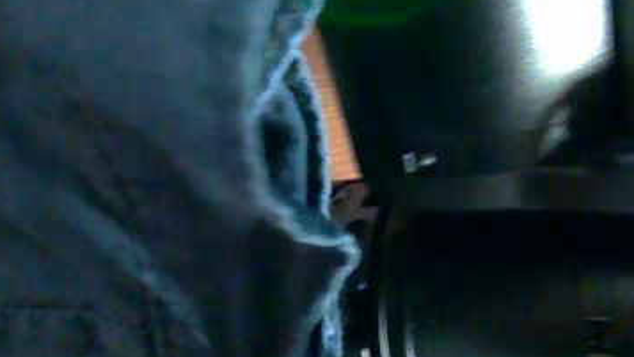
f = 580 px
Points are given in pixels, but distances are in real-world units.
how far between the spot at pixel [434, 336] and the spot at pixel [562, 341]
2.2 cm.
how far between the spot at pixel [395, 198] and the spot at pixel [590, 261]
3.4 cm.
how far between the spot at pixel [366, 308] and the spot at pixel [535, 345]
3.0 cm.
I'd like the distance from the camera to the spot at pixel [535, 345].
9.7 cm.
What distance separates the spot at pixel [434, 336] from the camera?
10.5 cm.
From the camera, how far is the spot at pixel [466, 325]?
10.2 cm.
